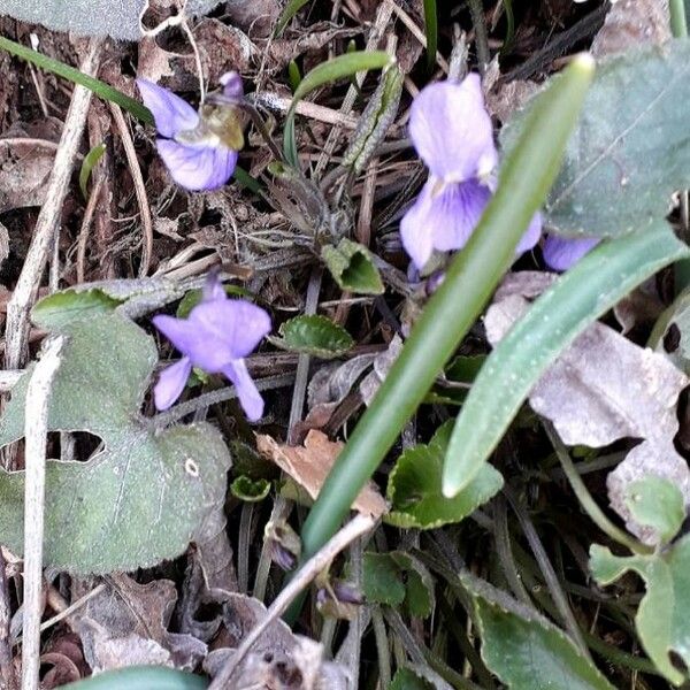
Question: Tell which is farther away: the curled dry leaf at x=133, y=627 or the purple violet flower at x=453, y=170.
Answer: the curled dry leaf

Question: Tell me the width of the violet petal at x=453, y=130 in the real world. [centimeters] A rough figure will do.
Answer: about 1 cm

Question: How wide should I open the fingers to get around the purple violet flower at x=453, y=170? [centimeters] A rough figure will do.
Answer: about 2 cm

